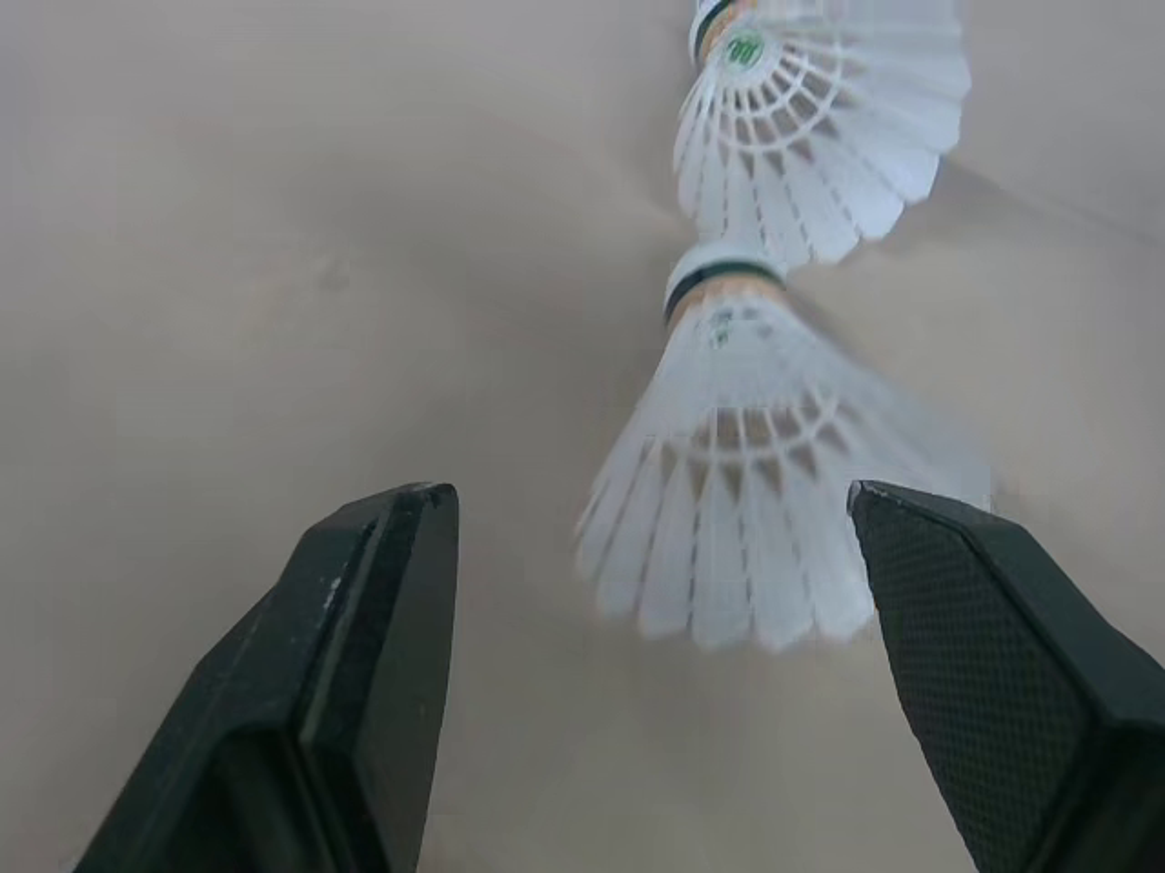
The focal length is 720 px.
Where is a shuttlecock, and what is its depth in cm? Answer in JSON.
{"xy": [823, 108], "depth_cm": 16.5}
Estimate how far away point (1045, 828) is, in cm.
6.1
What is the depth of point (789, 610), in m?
0.126
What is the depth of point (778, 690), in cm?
11.4
